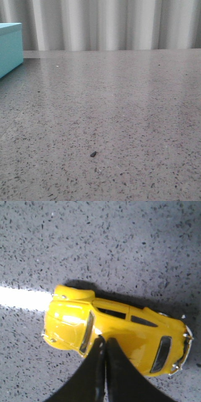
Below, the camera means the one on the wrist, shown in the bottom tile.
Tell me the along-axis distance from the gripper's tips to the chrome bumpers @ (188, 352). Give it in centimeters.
2.4 cm.
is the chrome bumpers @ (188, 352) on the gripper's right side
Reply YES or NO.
YES.
